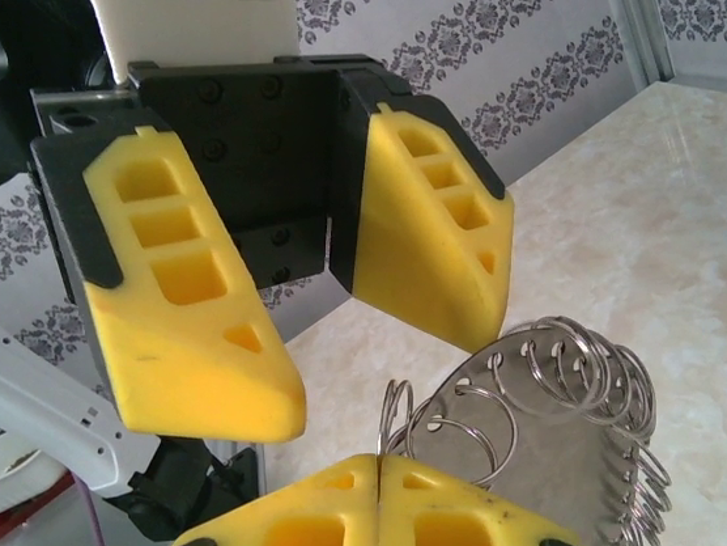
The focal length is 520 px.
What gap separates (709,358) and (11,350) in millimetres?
550

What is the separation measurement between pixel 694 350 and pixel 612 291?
0.105 meters

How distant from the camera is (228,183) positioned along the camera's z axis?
0.143 meters

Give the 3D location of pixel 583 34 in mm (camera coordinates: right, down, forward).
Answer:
(310, -334, 718)

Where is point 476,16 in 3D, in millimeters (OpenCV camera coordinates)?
(149, -337, 679)

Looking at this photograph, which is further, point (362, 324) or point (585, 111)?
point (585, 111)

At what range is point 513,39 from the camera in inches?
27.65

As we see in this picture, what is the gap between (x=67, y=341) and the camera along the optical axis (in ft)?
2.460

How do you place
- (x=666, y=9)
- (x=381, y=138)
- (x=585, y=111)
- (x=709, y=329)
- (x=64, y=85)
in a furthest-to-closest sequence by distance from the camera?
(x=585, y=111) > (x=666, y=9) > (x=709, y=329) > (x=64, y=85) > (x=381, y=138)

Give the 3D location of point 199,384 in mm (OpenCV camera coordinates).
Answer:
(-27, 18, 85)

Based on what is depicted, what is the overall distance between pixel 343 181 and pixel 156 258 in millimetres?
75

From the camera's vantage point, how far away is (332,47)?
65.9 centimetres

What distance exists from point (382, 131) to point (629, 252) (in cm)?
46.8

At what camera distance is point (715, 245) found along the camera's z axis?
1.508 ft

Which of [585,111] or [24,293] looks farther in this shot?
[585,111]

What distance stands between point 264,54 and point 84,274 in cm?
8.4

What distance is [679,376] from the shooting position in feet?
1.282

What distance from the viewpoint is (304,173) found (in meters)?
0.155

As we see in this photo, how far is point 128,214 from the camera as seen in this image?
93 mm

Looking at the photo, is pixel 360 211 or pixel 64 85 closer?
pixel 360 211

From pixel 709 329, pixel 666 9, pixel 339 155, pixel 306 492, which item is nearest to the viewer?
pixel 306 492

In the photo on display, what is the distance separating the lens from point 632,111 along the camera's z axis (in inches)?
27.35

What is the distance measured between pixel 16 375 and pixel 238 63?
1.257ft
